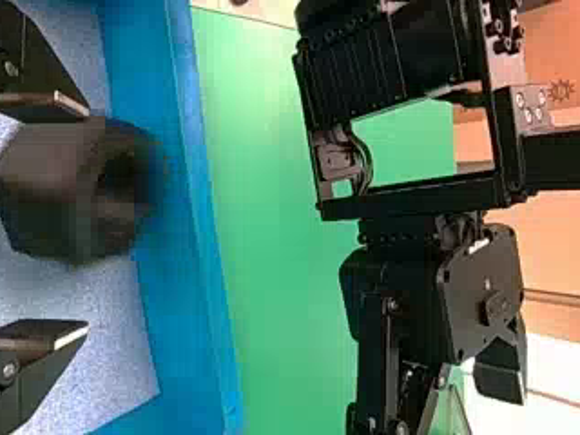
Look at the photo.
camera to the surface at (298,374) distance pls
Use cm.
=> around 50.2 centimeters
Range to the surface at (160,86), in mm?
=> around 271 millimeters
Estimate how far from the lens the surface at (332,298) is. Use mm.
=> around 557 millimeters
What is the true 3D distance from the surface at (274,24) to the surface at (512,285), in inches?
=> around 15.2 inches
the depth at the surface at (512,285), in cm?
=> around 19.4 centimeters
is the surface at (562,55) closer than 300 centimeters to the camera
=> yes
